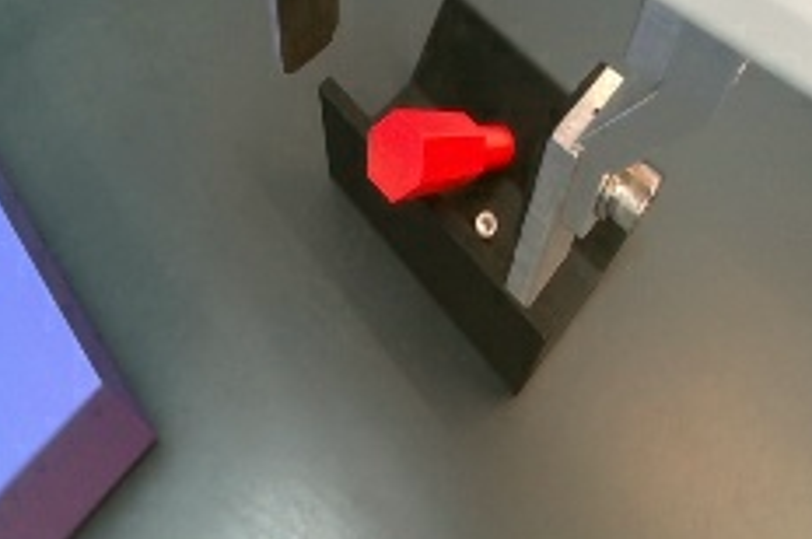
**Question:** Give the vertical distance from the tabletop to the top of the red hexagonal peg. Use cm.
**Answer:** 8.6 cm.

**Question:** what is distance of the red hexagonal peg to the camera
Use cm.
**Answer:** 17.5 cm.

